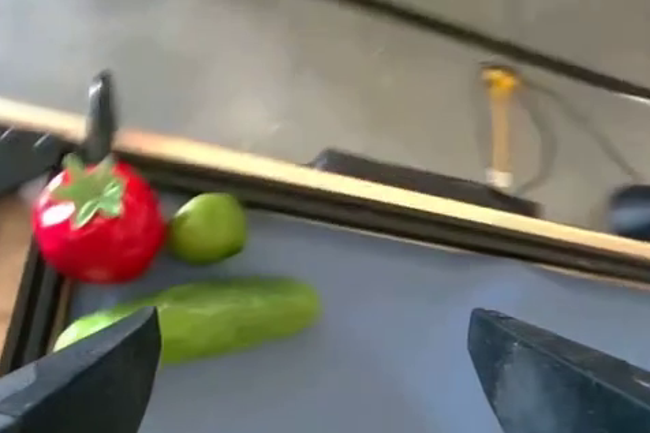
Input: If one person said the lime-green ball is left of the red tomato at (x=99, y=226) and another said the red tomato at (x=99, y=226) is left of the lime-green ball, which claim would be wrong, the first claim or the second claim?
Output: the first claim
Input: To give the red tomato at (x=99, y=226) more sideways clearance from the lime-green ball, which way should the red tomato at (x=99, y=226) be slid in the image, right or left?
Output: left
